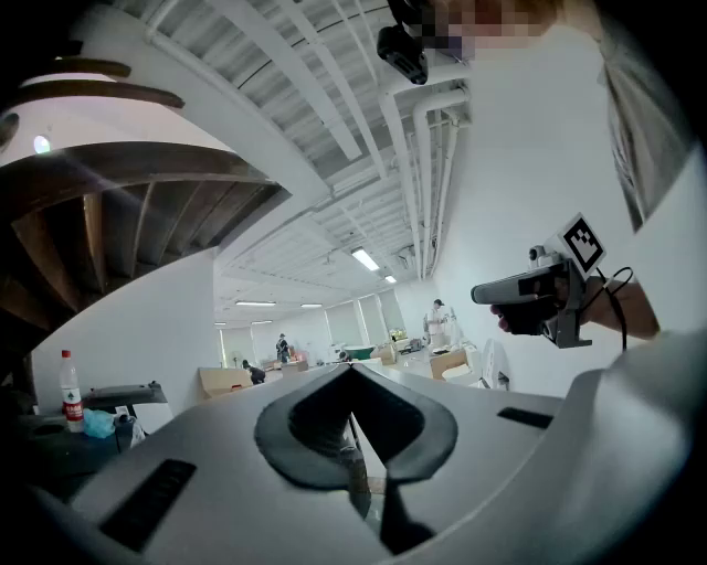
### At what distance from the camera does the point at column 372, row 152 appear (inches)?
35.3 inches

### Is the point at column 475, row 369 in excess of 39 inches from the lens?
yes

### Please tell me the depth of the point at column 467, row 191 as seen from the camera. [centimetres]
117.8 centimetres

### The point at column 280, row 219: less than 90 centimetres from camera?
no

